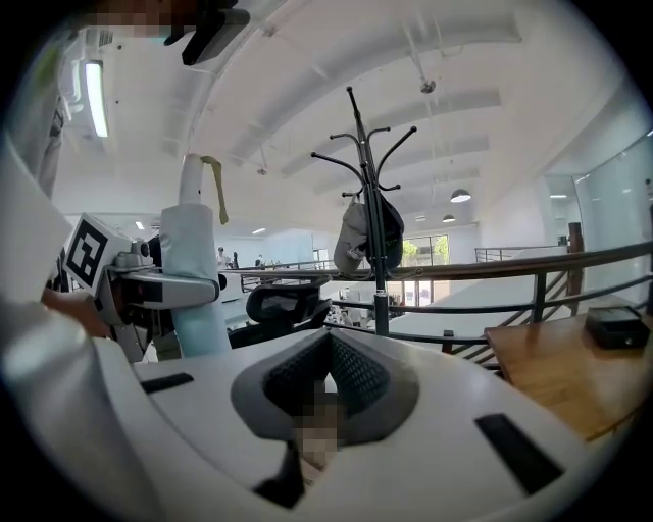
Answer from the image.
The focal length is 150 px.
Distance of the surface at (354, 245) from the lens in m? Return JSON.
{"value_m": 0.58}
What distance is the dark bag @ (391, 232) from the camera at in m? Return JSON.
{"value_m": 0.57}
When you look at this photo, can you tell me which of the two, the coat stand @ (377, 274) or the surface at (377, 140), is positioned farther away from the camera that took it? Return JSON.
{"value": "surface at (377, 140)"}
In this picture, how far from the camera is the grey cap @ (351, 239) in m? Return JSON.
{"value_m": 0.58}
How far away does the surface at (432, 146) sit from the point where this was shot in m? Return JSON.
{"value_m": 2.81}
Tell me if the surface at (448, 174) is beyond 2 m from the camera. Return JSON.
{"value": true}
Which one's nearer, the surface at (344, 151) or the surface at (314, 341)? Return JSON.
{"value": "surface at (314, 341)"}
